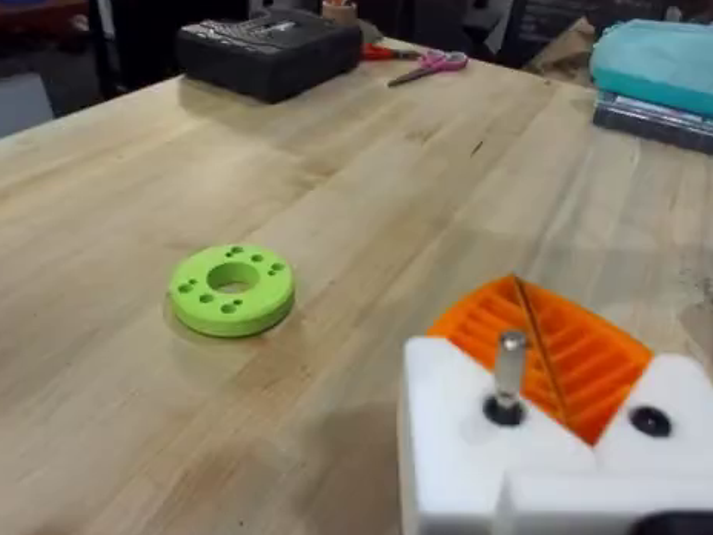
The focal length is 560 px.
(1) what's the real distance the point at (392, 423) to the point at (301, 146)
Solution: about 38.8 cm
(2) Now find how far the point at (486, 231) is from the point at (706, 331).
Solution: about 20.0 cm
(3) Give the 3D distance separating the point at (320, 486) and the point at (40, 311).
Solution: about 23.9 cm
